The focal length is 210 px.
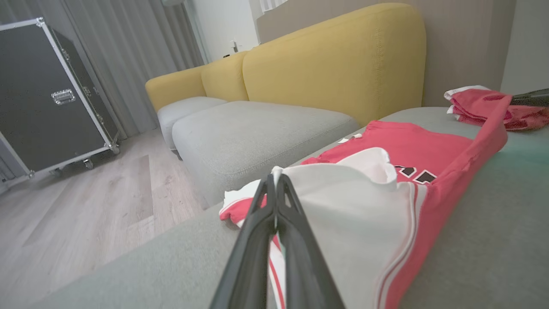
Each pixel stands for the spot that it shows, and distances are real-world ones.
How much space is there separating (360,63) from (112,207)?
150.1 centimetres

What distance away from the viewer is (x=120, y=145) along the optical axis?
261.3 cm

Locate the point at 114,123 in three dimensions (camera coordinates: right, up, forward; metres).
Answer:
(-2.085, 0.523, 2.677)

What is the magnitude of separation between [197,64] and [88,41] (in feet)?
4.40

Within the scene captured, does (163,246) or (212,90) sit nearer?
(163,246)

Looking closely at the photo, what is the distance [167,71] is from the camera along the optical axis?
9.976 ft

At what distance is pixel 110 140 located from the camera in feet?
6.71

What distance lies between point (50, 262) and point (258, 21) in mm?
1984

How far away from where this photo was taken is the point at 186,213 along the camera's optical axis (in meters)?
1.02

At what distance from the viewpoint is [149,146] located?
2.29m

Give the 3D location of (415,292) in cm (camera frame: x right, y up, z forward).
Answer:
(12.2, -11.2, 17.6)

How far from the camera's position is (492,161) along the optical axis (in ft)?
1.00

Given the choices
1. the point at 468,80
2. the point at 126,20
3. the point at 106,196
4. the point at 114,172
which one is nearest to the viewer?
the point at 468,80

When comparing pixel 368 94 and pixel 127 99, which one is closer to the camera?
pixel 368 94

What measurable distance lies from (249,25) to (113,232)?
1787mm

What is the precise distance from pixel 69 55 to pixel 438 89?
289.0 centimetres

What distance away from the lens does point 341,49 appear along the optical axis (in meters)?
0.76

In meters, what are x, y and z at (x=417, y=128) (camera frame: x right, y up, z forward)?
(0.282, 0.070, 0.408)

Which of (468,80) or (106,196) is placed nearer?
(468,80)

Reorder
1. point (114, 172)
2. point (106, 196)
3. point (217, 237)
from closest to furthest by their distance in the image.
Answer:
point (217, 237)
point (106, 196)
point (114, 172)

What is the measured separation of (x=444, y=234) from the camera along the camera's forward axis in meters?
0.22

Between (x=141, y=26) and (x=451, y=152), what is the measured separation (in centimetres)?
368.5

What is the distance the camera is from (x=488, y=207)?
234 millimetres
